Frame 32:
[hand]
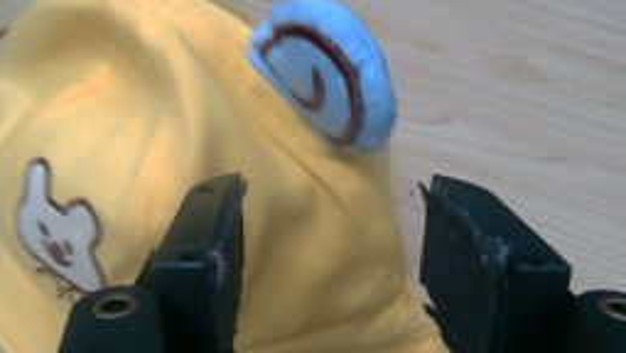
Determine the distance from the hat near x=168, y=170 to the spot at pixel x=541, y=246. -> 9.7 cm
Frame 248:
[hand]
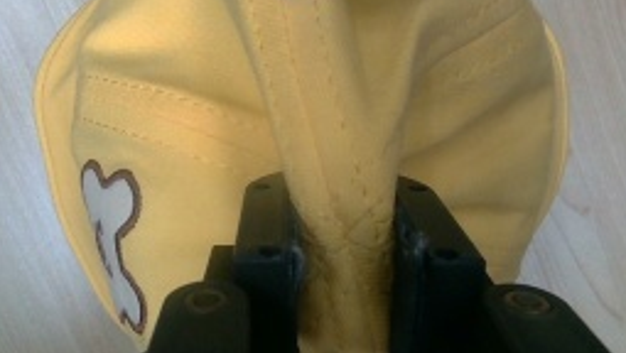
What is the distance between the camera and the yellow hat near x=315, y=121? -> 8.9 cm
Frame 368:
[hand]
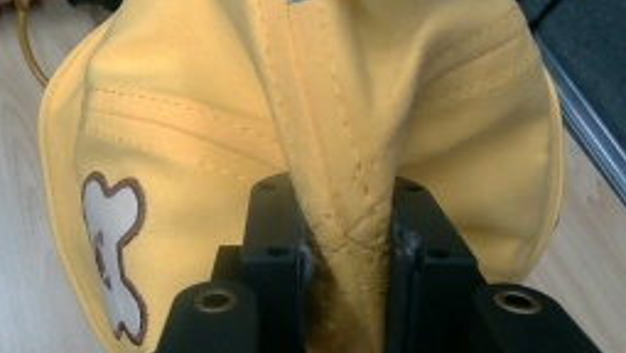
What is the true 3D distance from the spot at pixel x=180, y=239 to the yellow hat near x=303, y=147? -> 4.1 cm
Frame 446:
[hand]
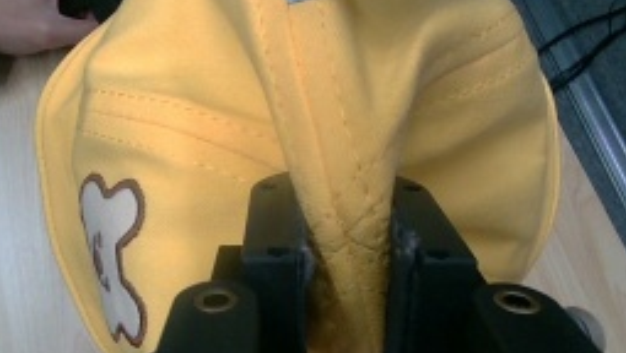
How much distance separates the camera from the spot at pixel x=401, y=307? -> 8.3 cm
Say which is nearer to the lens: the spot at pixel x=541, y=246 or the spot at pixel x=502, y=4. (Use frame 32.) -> The spot at pixel x=541, y=246
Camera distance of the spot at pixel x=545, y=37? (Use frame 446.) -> 139.8 cm
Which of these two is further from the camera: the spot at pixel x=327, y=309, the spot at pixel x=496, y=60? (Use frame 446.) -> The spot at pixel x=496, y=60
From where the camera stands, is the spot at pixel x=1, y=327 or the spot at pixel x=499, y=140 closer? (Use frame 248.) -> The spot at pixel x=499, y=140
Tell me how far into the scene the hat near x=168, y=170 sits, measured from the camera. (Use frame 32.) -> 14.2 cm
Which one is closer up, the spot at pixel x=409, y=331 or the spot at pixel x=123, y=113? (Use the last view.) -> The spot at pixel x=409, y=331
